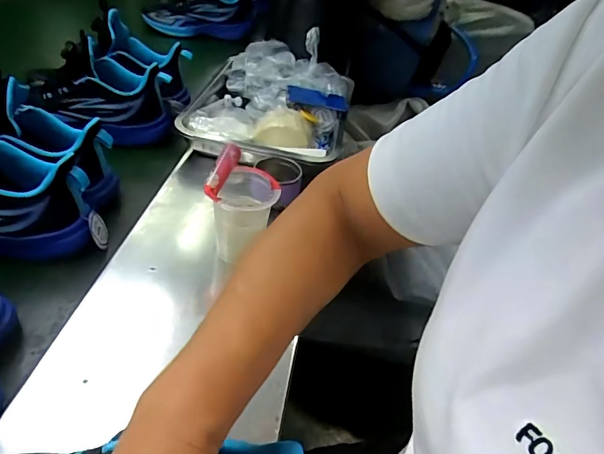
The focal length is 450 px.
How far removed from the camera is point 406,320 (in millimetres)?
1251

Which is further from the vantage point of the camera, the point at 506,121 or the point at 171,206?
the point at 171,206

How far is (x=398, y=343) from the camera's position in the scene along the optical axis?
4.133ft

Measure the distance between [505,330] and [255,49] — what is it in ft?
2.798

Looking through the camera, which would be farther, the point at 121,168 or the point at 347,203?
the point at 121,168

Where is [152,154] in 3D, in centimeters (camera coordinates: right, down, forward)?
(-25.6, -12.5, 76.6)

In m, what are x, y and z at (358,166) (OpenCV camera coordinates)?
(0.039, -0.042, 0.311)

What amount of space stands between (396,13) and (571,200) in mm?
1334

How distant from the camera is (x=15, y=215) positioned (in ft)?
1.664

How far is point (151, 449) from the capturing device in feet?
0.679

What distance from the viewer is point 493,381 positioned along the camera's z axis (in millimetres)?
184

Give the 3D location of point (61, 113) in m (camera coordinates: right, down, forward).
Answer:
(-0.397, -0.188, 0.738)

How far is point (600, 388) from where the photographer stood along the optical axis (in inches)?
6.25

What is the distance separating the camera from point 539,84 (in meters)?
0.204

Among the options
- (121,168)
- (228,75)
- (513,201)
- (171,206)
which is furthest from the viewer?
(228,75)

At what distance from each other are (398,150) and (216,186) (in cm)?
27.1

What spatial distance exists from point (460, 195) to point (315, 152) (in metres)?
0.477

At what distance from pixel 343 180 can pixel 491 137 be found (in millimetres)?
110

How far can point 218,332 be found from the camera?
24.9 cm

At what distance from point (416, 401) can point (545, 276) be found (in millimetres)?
100

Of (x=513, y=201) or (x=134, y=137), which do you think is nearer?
(x=513, y=201)

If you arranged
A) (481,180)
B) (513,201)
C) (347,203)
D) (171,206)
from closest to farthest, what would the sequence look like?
(513,201)
(481,180)
(347,203)
(171,206)

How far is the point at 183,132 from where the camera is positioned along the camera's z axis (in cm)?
70.7
